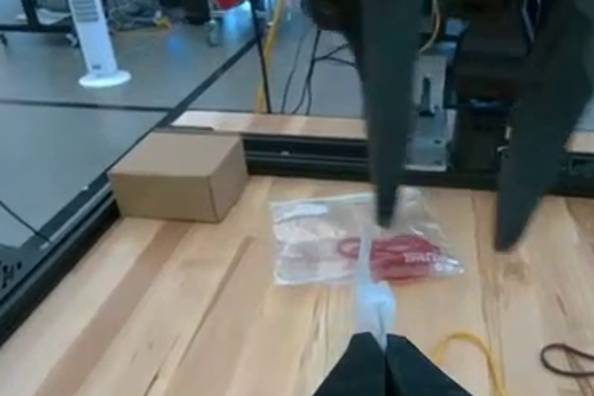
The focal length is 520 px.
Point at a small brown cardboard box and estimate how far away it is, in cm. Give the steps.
Pixel: (180, 173)
Edges: (109, 173), (246, 178)
Span in the image = sqrt((246 - 109)**2 + (178 - 173)**2) = 137 px
Actual span ~ 13.7 cm
Depth = focal length * actual span / span in the image = 520 * 13.7 / 137 = 52.0 cm
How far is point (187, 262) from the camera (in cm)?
47.4
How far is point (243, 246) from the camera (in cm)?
49.3
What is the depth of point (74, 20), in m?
2.98
